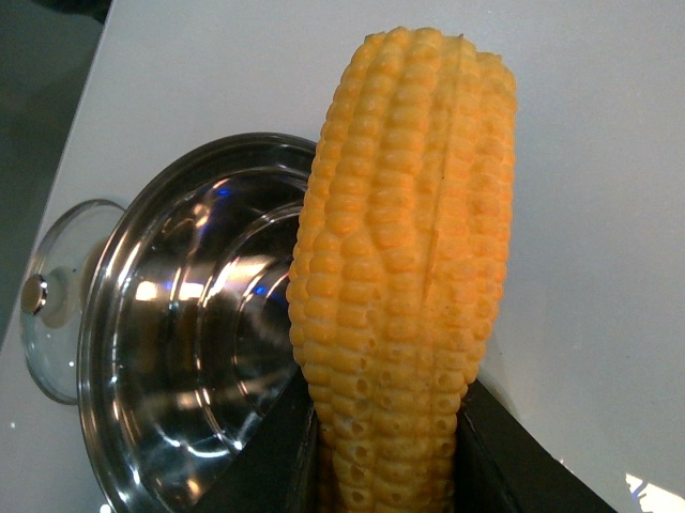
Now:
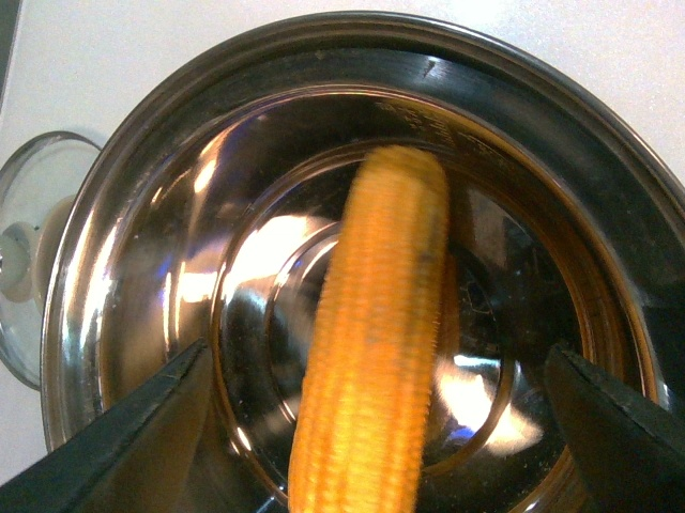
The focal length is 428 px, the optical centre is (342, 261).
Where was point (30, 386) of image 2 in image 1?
[60, 402]
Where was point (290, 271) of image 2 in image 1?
[250, 290]
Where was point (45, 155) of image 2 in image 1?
[83, 217]
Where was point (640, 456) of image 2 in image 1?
on the gripper
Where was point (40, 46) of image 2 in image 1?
[86, 140]
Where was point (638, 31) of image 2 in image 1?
hidden
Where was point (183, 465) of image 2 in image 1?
on the gripper
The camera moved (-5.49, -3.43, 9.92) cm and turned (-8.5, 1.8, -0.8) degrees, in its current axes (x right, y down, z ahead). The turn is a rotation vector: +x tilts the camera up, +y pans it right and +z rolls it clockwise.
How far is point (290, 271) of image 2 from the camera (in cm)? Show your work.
Same point in image 1: (250, 290)
Lens distortion: small
With the camera's turn undone = (250, 290) rotated by (8.5, -1.8, 0.8) degrees = (236, 225)
Shift in x = 236 - 290 = -54 px
Pixels from centre = 236 - 342 = -106 px
Depth = (focal length * move right - pixels from centre * move ahead) / shift = (428 * (-5.49) - (-106) * 9.92) / (-54) = (-2349.72 - (-1051.52)) / (-54) = -1298.2 / (-54) = 24.0 cm
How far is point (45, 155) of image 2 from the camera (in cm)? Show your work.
Same point in image 1: (83, 217)
Lens distortion: small
With the camera's turn undone = (83, 217) rotated by (8.5, -1.8, 0.8) degrees = (58, 146)
Shift in x = 58 - 45 = 13 px
Pixels from centre = 58 - 342 = -284 px
Depth = (focal length * move right - pixels from centre * move ahead) / shift = (428 * (-5.49) - (-284) * 9.92) / 13 = (-2349.72 - (-2817.28)) / 13 = 467.56 / 13 = 36.0 cm
